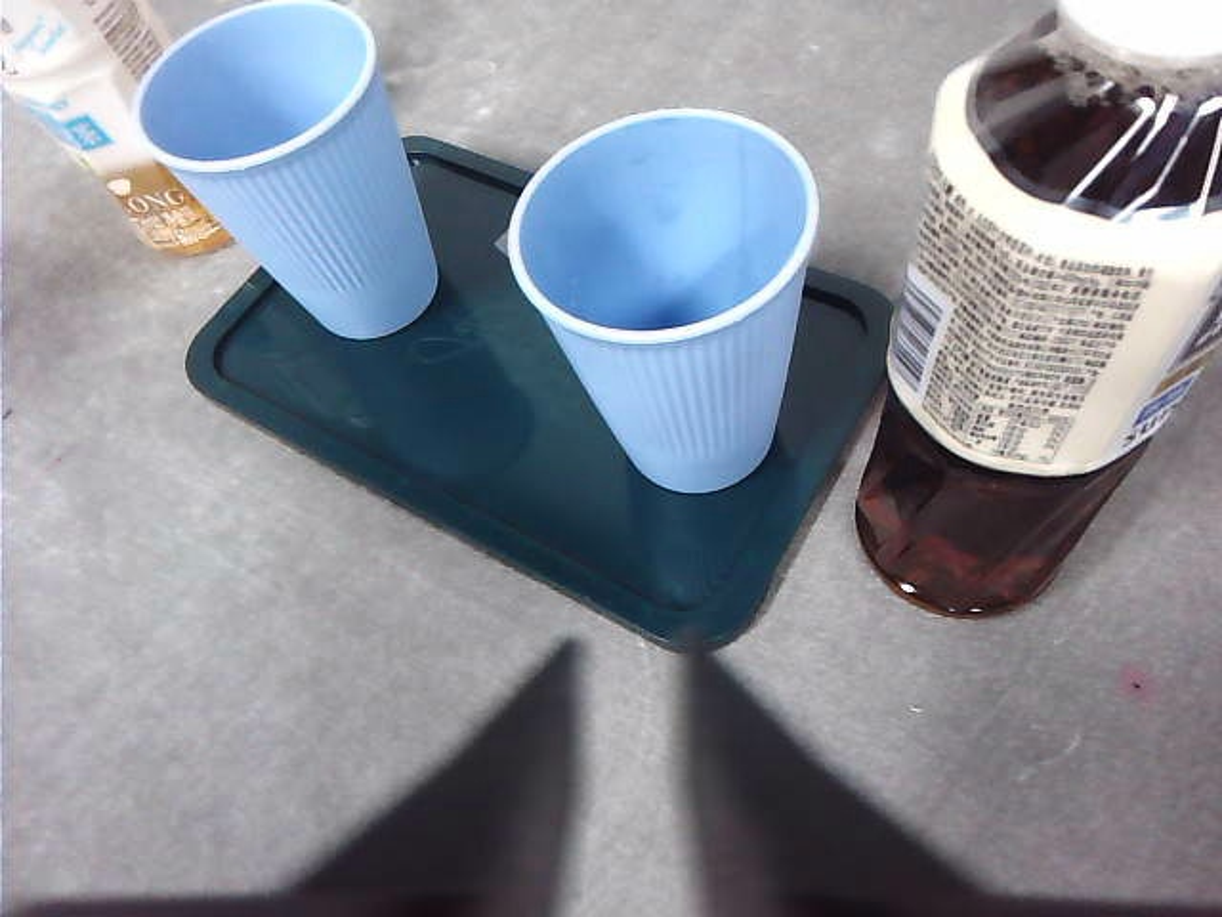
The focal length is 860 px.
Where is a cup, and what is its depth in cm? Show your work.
Position in the image: (264, 106)
Edges: (237, 236), (384, 92)
Span in the image = √((384 − 237)² + (236 − 92)²) = 206 px
Physical span ≈ 7.2 cm
Distance from the camera = focal length × physical span / span in the image = 860 × 7.2 / 206 = 30.1 cm
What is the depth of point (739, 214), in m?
0.268
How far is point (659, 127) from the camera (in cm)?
25.3
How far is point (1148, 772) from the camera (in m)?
0.247
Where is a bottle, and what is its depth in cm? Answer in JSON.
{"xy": [1058, 319], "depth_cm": 15.1}
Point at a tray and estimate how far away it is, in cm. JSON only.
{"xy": [461, 415], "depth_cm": 34.0}
